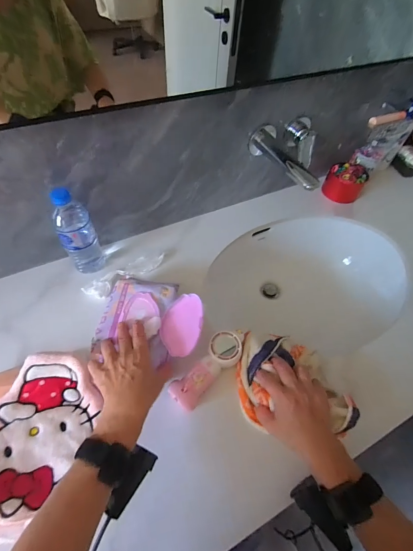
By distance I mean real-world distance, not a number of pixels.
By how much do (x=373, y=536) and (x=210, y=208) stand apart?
0.644 m

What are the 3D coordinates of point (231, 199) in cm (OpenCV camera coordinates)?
(6.6, -20.1, 73.6)

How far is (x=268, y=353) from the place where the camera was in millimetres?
490

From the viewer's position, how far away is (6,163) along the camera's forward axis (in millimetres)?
431

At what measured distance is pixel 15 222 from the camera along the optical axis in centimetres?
50.9

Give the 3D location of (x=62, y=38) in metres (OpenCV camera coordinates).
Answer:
(-0.428, -0.703, 0.810)

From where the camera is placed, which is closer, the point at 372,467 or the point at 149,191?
the point at 149,191

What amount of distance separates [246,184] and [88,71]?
685mm

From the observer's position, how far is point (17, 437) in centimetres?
38.9

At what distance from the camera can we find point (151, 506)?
1.347 ft

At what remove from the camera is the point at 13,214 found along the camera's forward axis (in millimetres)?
496

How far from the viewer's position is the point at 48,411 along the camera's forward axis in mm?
413

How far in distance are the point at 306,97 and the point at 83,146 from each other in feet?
1.551

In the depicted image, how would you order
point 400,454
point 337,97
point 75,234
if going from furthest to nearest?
point 400,454, point 337,97, point 75,234

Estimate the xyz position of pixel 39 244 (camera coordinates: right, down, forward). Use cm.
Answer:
(-34.2, -6.4, 56.5)

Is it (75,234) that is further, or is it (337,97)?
(337,97)

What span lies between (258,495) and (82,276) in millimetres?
497

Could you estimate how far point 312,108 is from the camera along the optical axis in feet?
2.064

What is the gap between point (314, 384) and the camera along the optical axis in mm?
437

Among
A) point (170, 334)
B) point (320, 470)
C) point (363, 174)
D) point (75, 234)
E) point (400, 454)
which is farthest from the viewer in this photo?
point (400, 454)

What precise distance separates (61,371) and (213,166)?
19.75 inches

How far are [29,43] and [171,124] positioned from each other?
1.907ft

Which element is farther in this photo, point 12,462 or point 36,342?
point 36,342
